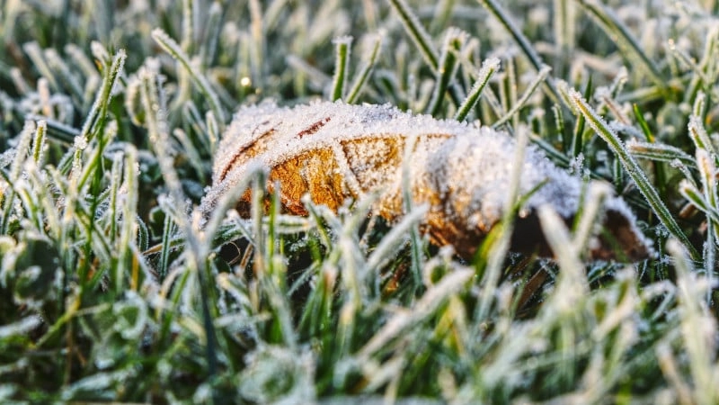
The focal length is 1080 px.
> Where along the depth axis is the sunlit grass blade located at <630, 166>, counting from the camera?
Approx. 7 in
